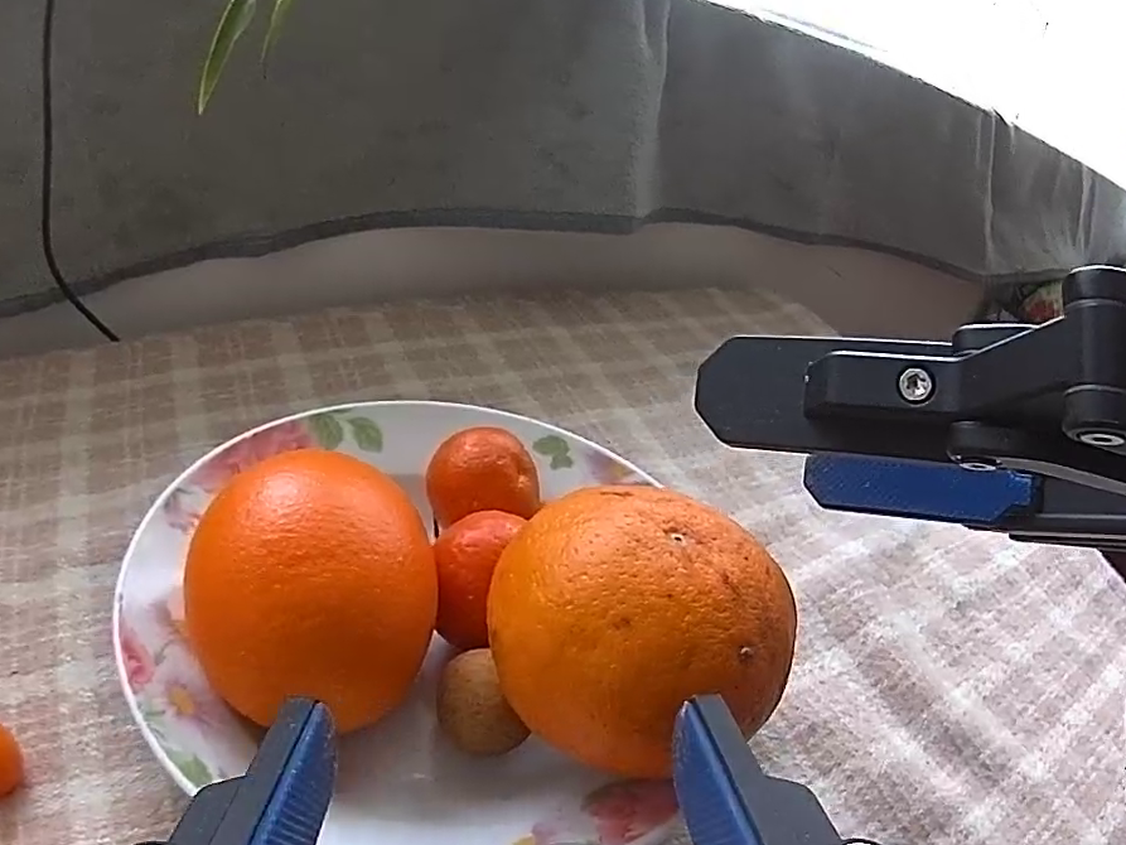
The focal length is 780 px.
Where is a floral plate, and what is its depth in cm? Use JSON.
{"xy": [425, 821], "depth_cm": 17.1}
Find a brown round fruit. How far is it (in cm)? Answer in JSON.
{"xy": [473, 713], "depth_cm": 18.9}
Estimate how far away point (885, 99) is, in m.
0.46
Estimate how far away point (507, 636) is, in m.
0.17
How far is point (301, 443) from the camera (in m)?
0.26
